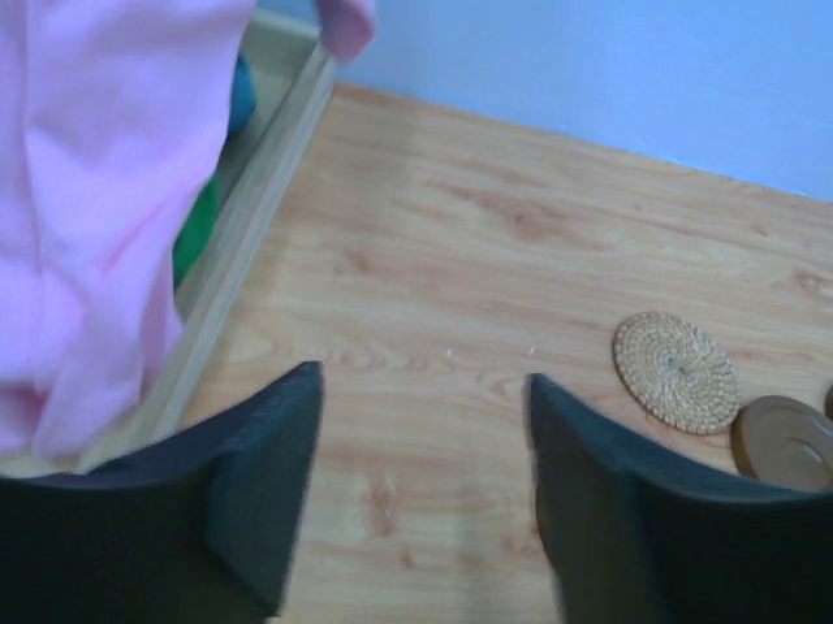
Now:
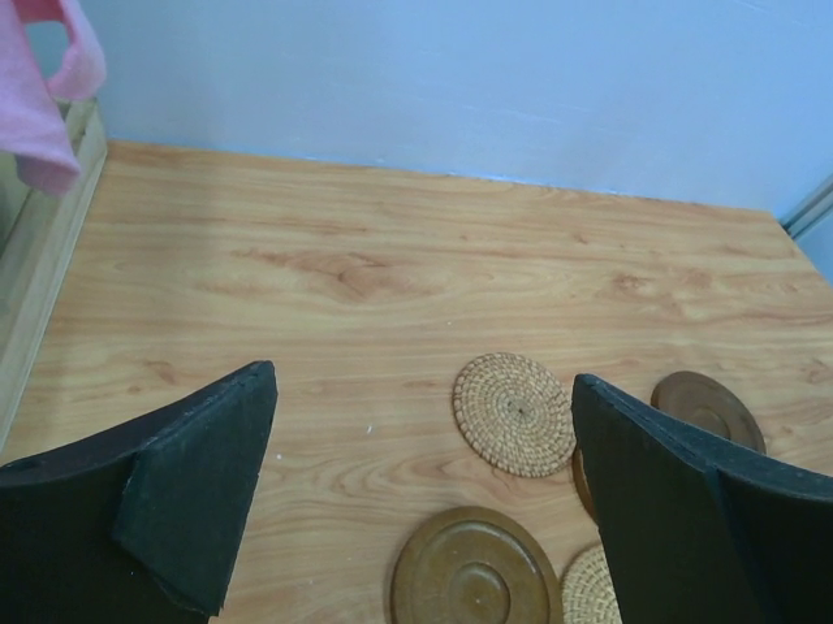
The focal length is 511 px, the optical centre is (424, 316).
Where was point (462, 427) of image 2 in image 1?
[621, 369]
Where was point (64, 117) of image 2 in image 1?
[313, 48]
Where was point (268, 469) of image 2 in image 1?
[439, 361]
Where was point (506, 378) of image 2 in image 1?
[670, 337]
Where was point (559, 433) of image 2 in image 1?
[719, 399]
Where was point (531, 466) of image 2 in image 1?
[688, 421]
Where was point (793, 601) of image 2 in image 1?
on the gripper
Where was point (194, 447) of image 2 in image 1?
on the gripper
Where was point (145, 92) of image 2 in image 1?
[373, 39]
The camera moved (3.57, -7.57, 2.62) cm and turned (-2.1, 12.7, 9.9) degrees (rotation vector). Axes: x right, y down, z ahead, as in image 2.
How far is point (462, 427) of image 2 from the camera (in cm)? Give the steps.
Match in image 1: (621, 369)
Lens distortion: small
Without the rotation = (621, 369) rotated by (2.1, -12.7, -9.9) degrees = (504, 324)
Parallax in y = 324 - 427 = -103 px
Pixels from centre = 324 - 316 = 8 px
Depth = (focal length * move down - pixels from centre * move ahead) / parallax = (511 * (-7.57) - 8 * 2.62) / (-103) = (-3868.27 - 20.96) / (-103) = -3889.23 / (-103) = 37.8 cm
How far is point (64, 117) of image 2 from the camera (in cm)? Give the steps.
Match in image 1: (313, 48)
Lens distortion: small
Without the rotation = (313, 48) rotated by (2.1, -12.7, -9.9) degrees = (130, 34)
Parallax in y = 34 - 117 = -83 px
Pixels from centre = 34 - 316 = -282 px
Depth = (focal length * move down - pixels from centre * move ahead) / parallax = (511 * (-7.57) - (-282) * 2.62) / (-83) = (-3868.27 - (-738.84)) / (-83) = -3129.43 / (-83) = 37.7 cm
